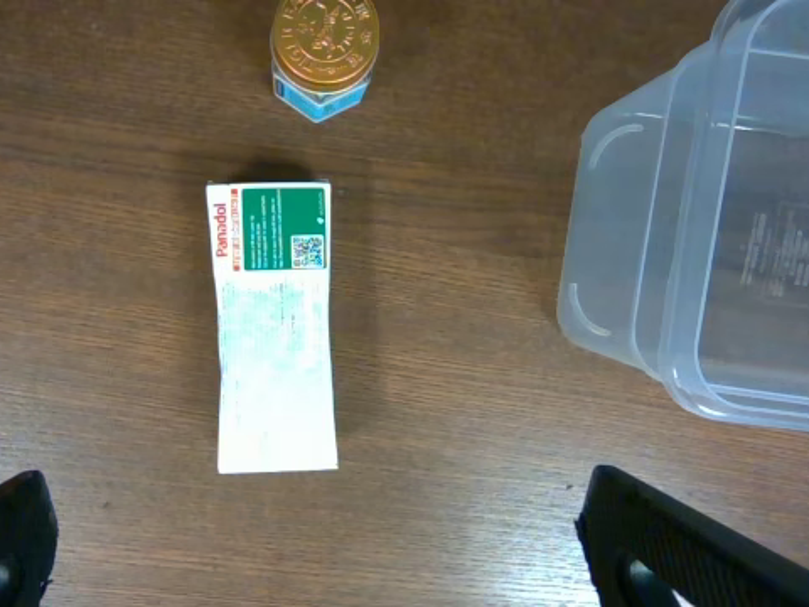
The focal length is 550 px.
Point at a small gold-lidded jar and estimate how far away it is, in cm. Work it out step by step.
Pixel: (327, 32)
Edges: (273, 60), (375, 60)
Size in the image = 375 - 273 = 102 px
Physical size ≈ 3.7 cm
Distance from the camera = focal length · physical size / size in the image = 550 · 3.7 / 102 = 20.0 cm
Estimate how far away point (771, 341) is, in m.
0.269
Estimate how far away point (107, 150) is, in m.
0.245
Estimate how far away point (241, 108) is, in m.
0.248
